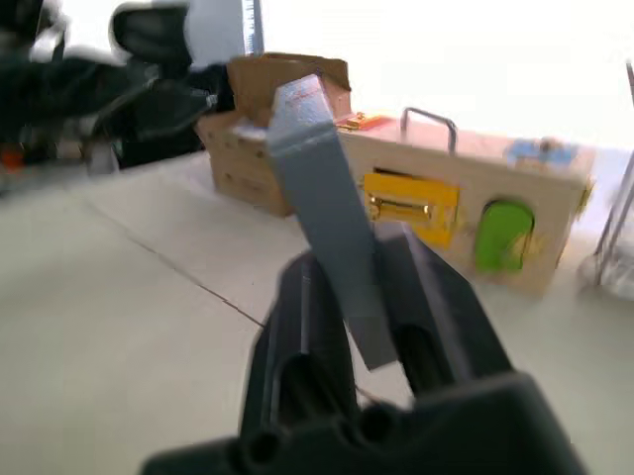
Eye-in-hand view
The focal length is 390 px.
[INFO] 3D dist the point at column 353, row 300 to the lid at column 318, row 194: 2.6 centimeters
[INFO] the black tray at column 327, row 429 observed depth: not in frame
